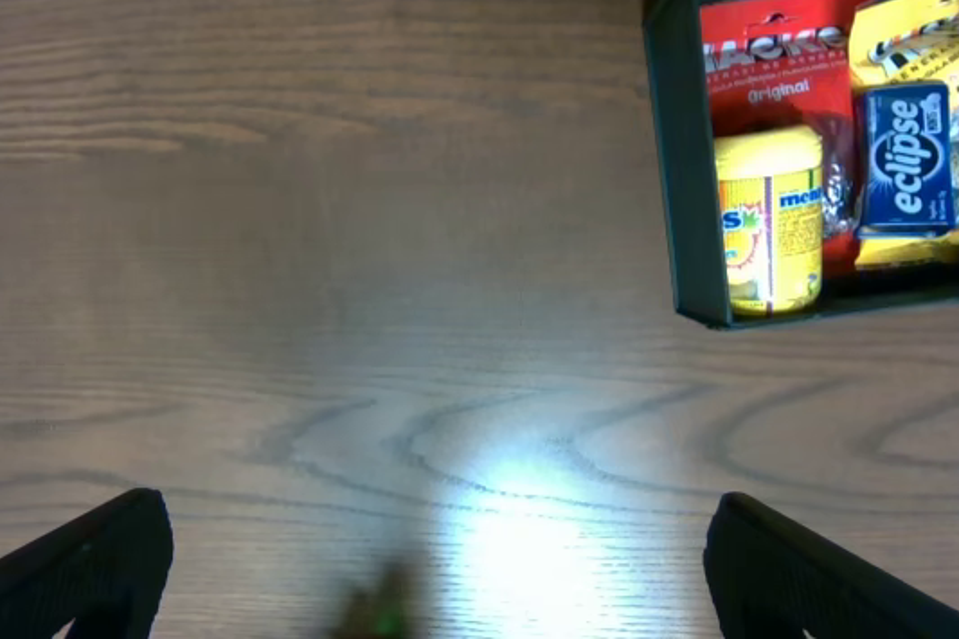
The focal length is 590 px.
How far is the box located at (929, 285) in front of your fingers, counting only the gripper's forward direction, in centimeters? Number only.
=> 22.1
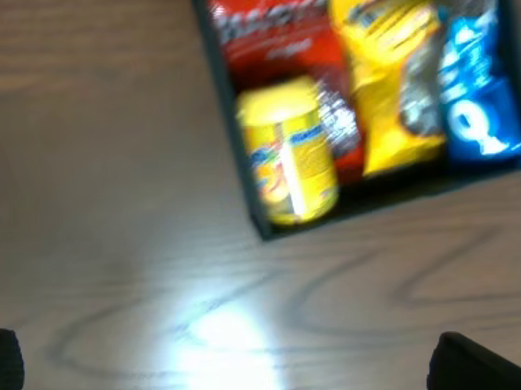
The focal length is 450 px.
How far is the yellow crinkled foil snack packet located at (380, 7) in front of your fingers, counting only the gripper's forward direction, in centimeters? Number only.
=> 26.7
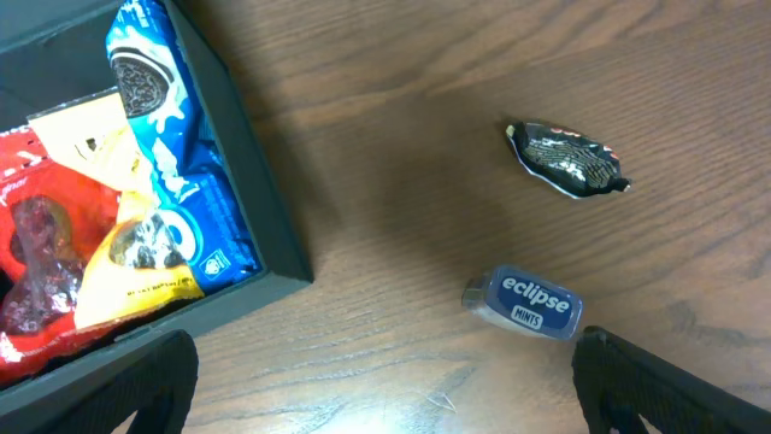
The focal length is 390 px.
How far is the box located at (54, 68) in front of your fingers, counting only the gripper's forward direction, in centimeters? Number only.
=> 17.5
